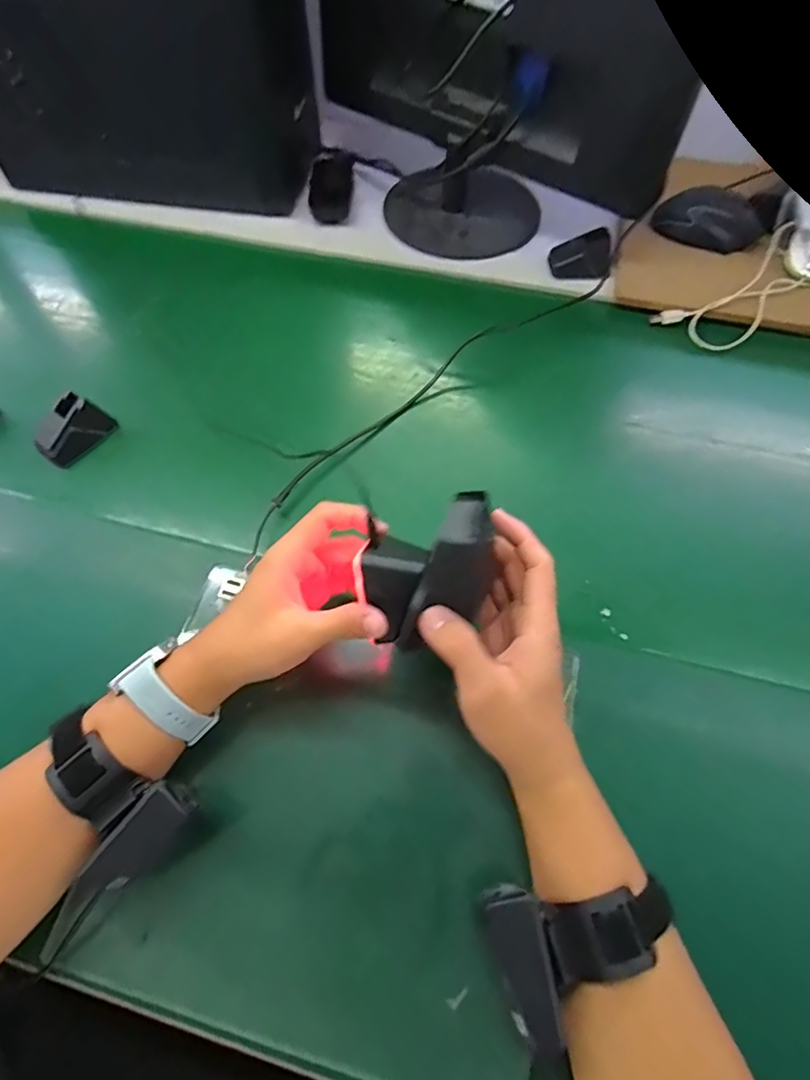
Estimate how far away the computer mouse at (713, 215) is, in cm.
60.3
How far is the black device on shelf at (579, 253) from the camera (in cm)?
58.8
